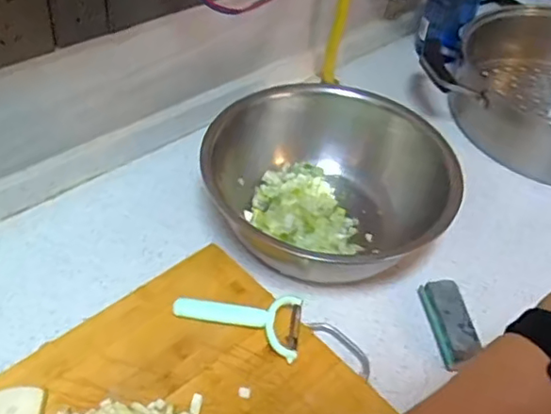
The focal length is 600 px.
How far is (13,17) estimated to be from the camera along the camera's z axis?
54.0cm

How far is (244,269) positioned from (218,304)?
0.069m

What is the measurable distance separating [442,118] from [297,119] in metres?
0.274

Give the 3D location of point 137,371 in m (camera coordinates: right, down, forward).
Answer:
(-0.124, 0.148, 0.531)

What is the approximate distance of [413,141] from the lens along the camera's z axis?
2.320ft

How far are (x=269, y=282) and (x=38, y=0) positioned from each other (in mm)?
360

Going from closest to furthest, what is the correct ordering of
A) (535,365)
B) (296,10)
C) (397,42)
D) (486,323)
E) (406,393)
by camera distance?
(535,365)
(406,393)
(486,323)
(296,10)
(397,42)

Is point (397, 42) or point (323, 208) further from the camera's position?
point (397, 42)

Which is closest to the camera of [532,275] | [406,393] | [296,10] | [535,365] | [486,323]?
[535,365]

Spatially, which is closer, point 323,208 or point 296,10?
point 323,208

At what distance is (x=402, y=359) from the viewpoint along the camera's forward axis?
58.5cm

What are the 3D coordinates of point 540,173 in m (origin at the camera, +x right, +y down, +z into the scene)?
(0.342, -0.043, 0.795)

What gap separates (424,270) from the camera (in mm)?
667

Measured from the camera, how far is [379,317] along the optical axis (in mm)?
620

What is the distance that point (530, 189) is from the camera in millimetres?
802

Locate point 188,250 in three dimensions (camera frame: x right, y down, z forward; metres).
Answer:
(-0.096, 0.048, 0.653)

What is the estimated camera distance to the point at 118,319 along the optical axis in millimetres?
568

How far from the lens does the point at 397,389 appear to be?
55.8cm

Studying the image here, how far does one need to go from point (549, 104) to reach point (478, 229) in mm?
330

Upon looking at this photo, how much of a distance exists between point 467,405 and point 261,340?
0.878ft

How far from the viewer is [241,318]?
56.8 cm

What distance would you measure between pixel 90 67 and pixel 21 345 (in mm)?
301

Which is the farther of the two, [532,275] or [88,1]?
[532,275]
